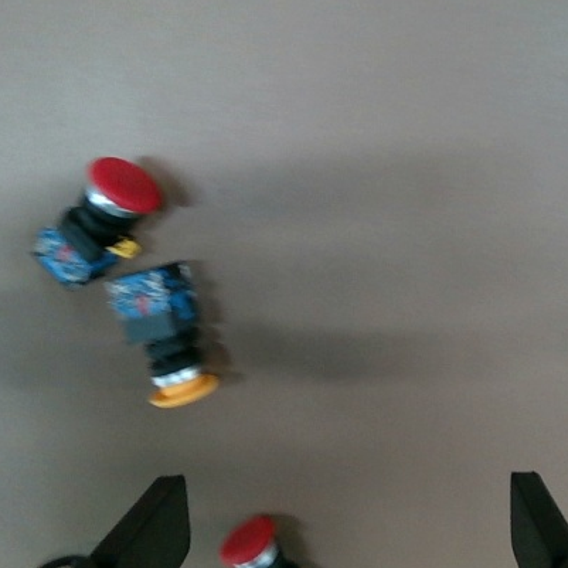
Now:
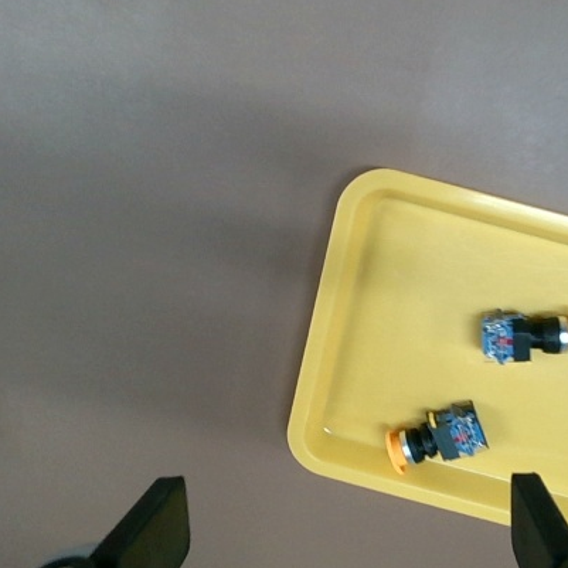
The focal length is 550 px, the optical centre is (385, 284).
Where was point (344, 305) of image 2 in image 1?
out of view
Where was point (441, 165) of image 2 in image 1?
out of view
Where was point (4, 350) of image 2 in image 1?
[352, 449]
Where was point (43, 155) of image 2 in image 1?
[366, 133]
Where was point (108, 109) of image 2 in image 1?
[462, 19]
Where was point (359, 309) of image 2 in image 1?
out of view
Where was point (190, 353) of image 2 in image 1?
out of view
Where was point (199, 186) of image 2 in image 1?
out of view
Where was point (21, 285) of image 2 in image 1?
[363, 347]
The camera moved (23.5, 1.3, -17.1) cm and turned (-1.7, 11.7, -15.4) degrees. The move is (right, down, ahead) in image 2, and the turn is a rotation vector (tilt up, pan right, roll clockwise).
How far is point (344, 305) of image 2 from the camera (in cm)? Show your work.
Same point in image 1: out of view, so can't triangulate
Estimated depth ≈ 44.7 cm
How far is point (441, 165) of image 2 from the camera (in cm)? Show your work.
Same point in image 1: out of view, so can't triangulate
Estimated depth ≈ 41.5 cm
